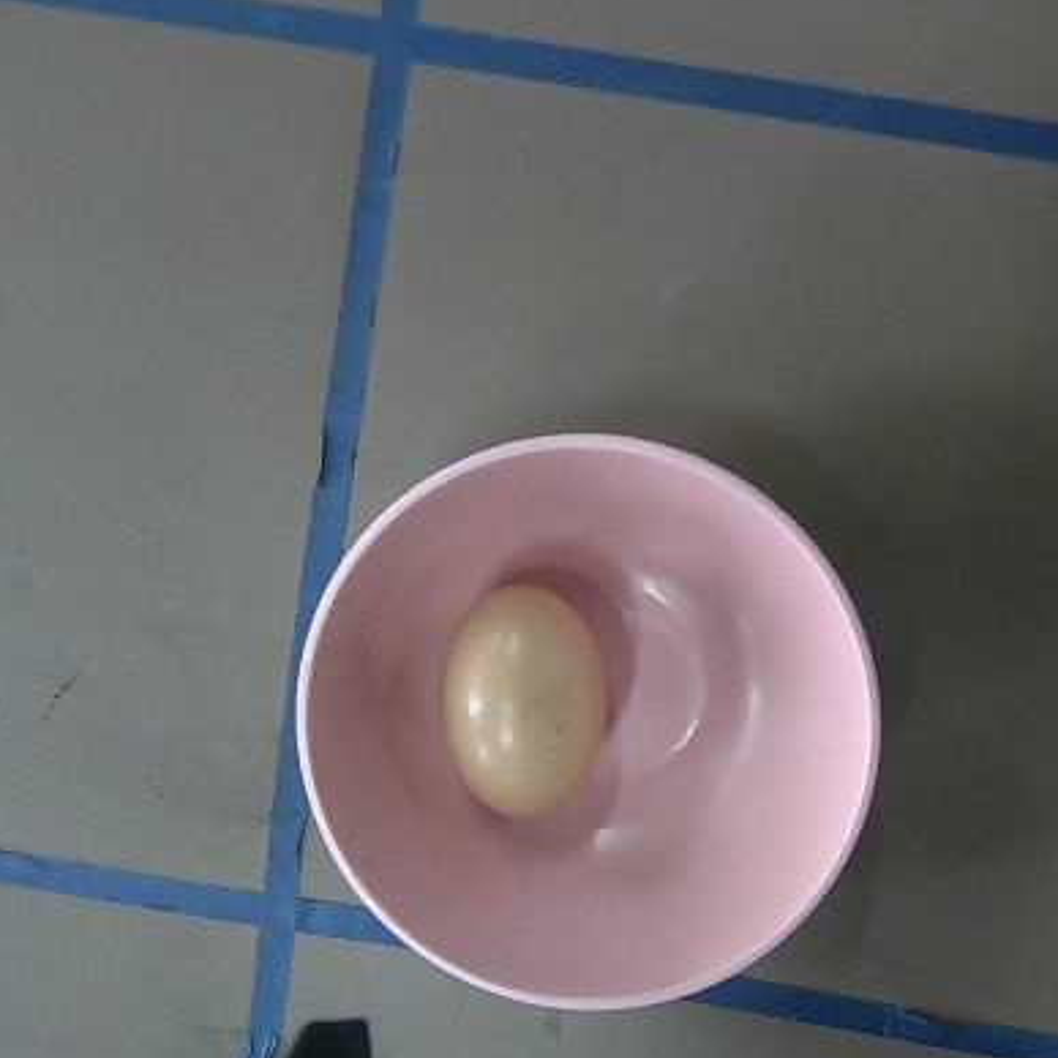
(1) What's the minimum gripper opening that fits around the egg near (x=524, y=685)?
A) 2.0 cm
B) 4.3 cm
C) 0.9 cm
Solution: B
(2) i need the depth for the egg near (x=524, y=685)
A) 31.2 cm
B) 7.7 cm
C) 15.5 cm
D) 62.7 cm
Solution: A
